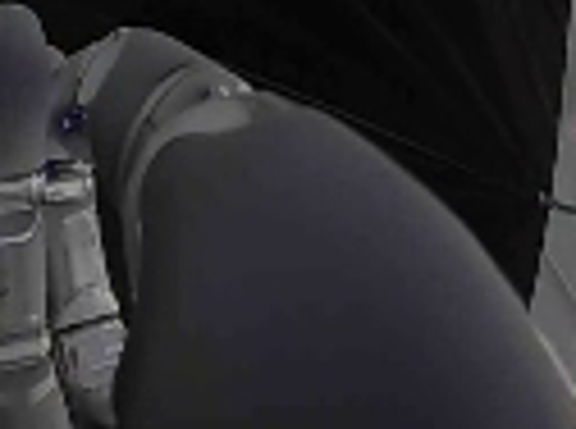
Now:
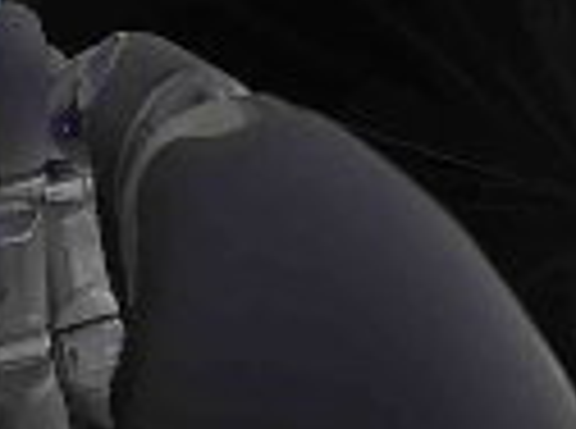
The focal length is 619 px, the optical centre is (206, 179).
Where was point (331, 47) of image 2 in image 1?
[275, 8]
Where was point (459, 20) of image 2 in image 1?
out of view
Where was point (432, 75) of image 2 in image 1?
[375, 47]
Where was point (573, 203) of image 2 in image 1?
[509, 192]
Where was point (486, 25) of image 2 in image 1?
[435, 4]
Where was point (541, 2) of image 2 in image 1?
out of view
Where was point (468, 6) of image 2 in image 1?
out of view
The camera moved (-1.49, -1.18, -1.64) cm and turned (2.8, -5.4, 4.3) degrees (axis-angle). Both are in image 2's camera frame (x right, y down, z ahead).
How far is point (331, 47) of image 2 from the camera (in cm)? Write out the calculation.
Same point in image 1: (275, 8)
Lens distortion: too large to triangulate
Estimated depth ≈ 100.1 cm
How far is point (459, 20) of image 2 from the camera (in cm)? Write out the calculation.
Same point in image 1: out of view, so can't triangulate
Estimated depth ≈ 101.5 cm
